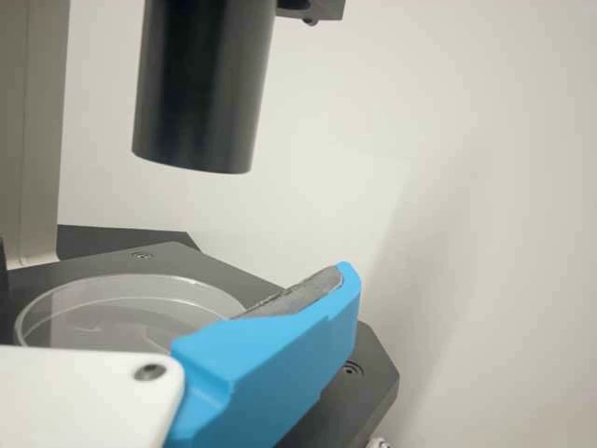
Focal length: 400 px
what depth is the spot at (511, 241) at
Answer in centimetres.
40.1 cm.

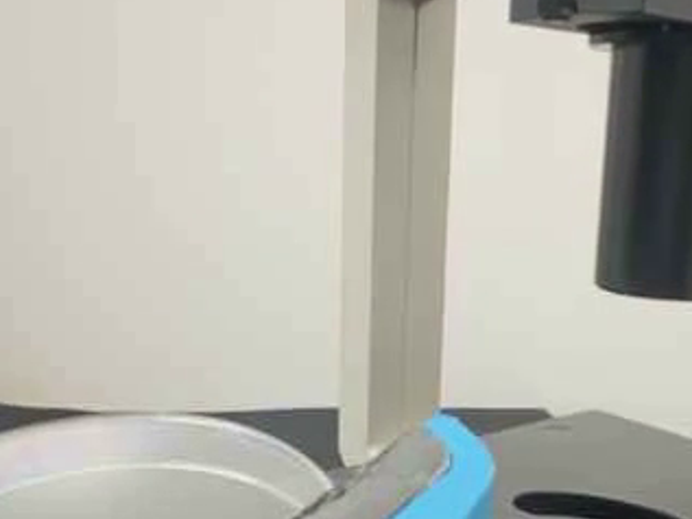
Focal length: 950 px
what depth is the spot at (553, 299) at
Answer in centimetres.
100.0 cm.

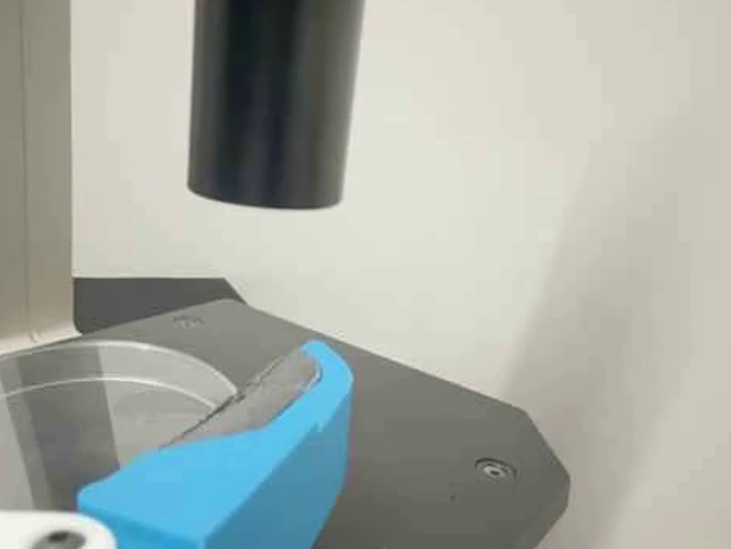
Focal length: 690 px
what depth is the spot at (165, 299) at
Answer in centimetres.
86.7 cm.

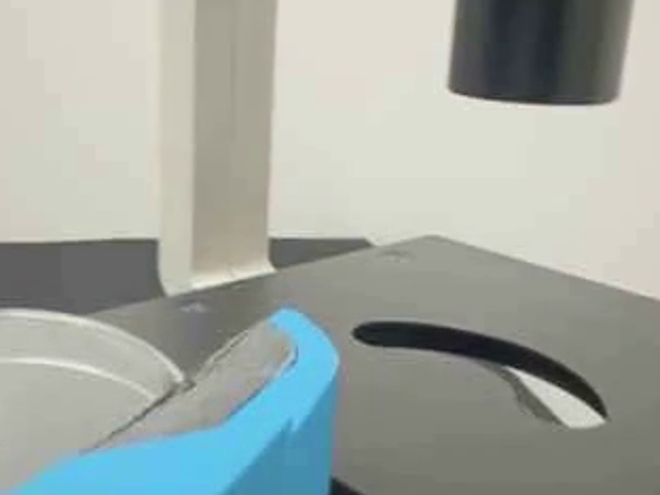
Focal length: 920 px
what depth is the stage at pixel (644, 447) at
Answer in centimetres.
22.8 cm.

